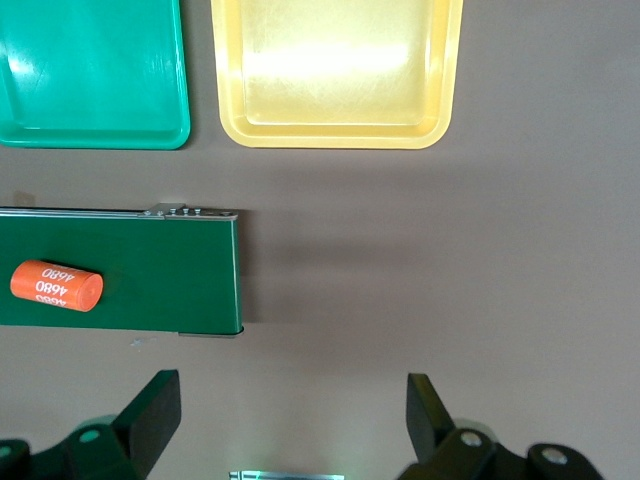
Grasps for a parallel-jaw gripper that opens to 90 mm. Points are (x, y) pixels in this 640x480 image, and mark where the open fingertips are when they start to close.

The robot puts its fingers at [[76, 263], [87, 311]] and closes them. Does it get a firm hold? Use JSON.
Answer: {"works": true}

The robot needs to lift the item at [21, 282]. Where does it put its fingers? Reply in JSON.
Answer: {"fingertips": [[53, 253], [60, 309]]}

